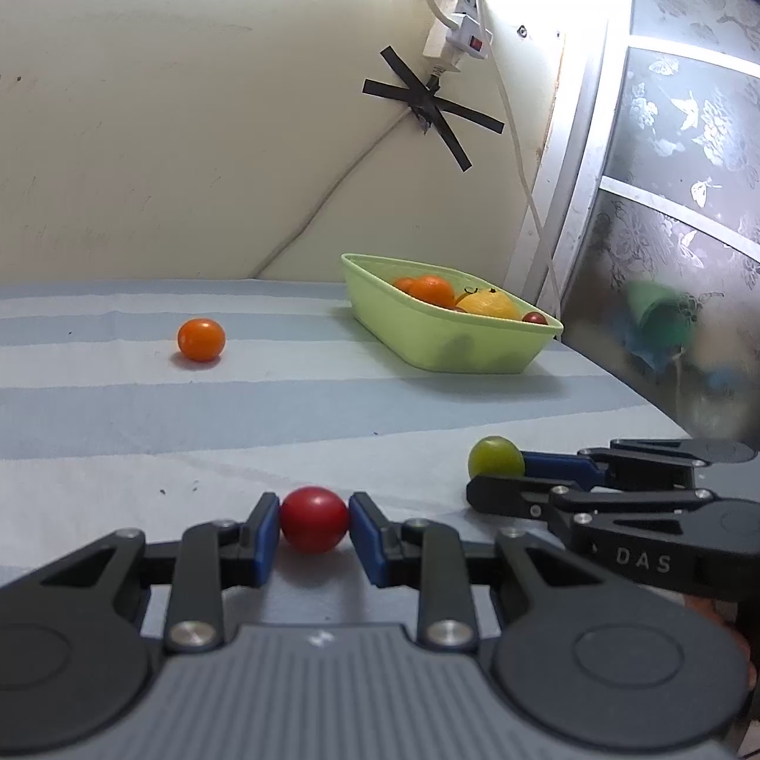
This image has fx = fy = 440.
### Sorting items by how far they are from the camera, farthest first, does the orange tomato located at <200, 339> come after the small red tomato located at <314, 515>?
No

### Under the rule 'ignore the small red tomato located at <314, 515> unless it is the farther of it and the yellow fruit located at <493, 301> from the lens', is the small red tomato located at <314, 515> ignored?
Yes

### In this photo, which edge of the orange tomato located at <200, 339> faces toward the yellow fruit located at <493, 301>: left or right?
Right

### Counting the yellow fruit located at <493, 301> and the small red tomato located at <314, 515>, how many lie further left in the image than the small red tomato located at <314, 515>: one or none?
None

